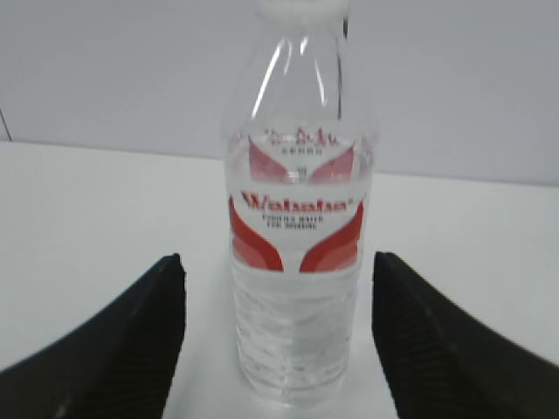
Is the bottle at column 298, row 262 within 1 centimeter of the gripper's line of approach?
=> No
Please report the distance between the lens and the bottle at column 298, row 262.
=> 17.6 centimeters
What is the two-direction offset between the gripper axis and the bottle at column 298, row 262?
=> 0.9 centimeters right, 2.6 centimeters down
